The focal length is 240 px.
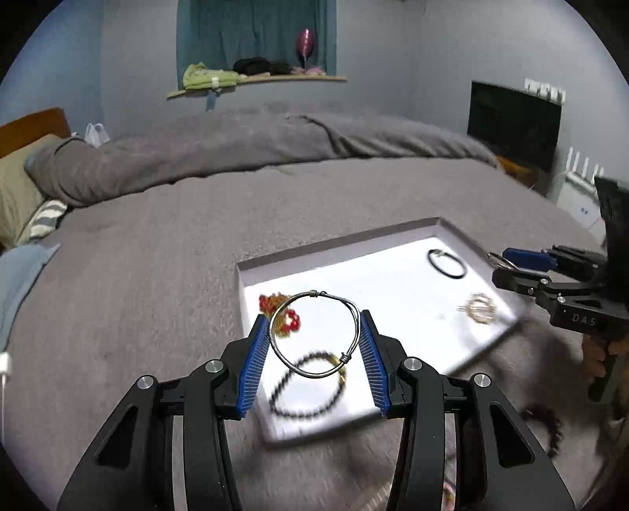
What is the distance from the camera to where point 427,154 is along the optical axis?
704 millimetres

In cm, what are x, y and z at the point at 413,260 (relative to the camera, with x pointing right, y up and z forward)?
(13.0, -0.1, 30.0)

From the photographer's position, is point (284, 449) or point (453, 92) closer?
point (284, 449)

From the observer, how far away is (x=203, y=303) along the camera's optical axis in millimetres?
253

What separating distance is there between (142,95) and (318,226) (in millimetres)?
2186

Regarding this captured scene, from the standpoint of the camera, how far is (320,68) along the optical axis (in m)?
1.819

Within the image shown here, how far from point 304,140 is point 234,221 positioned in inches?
14.65

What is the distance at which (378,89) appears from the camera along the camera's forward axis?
1.941 metres

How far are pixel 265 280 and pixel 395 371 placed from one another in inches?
8.83

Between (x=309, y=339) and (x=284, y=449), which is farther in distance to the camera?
(x=309, y=339)

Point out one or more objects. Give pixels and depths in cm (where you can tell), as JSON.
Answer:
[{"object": "ridge", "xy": [275, 142], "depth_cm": 61.3}, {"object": "white tray", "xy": [393, 236], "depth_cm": 31.2}, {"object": "grey blanket", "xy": [157, 275], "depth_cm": 28.8}, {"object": "black band", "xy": [446, 264]}, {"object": "dark screen", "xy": [515, 122]}, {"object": "silver wire bangle", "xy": [315, 295]}]

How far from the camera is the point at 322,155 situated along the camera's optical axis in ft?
2.101

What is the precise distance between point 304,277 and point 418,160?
61.5cm

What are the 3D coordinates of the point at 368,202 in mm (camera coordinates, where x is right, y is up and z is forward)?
(100, 106, 436)

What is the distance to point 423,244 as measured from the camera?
1.063ft

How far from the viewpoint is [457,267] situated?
11.14 inches

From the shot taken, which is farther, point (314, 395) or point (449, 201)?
point (449, 201)

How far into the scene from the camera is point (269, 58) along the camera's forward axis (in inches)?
75.62
